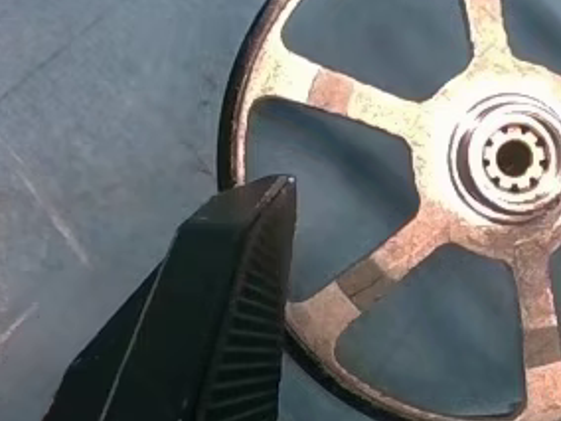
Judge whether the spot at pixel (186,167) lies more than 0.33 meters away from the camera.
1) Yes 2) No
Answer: 2
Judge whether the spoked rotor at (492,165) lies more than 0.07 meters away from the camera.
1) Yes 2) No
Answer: 1
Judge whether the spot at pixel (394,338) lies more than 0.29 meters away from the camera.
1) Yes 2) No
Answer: 2
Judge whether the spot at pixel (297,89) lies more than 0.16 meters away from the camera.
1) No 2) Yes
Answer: 1
